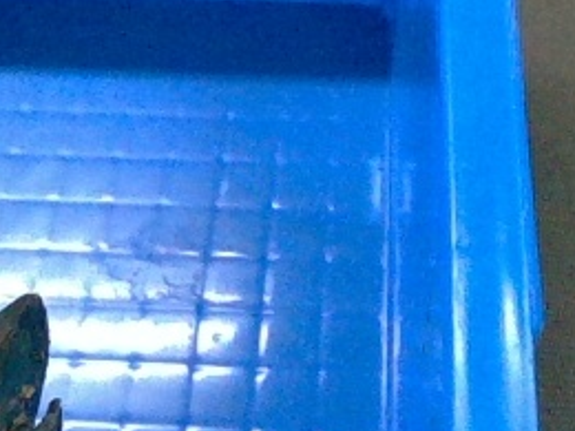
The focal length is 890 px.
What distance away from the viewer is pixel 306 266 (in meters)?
0.340

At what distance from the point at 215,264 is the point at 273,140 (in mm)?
59

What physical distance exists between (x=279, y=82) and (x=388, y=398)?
14.4cm

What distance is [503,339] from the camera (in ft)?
0.528

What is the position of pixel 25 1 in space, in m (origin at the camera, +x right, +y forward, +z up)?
(-0.121, 0.409, 0.100)

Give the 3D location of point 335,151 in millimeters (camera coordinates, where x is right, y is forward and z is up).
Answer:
(20, 363, 27)

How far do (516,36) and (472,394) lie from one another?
0.084 m

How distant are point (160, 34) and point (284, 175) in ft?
0.307

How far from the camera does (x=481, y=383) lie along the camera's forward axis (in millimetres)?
157

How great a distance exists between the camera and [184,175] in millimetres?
362

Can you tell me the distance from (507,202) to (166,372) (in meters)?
0.180

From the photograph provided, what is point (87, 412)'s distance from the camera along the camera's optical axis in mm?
317

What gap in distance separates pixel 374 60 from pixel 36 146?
5.82 inches

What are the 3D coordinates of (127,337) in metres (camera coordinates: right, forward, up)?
(-0.057, 0.330, -0.043)

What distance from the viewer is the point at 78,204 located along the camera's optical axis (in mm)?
358

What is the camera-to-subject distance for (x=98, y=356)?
326mm

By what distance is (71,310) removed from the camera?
0.336 m

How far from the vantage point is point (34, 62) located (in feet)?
1.289
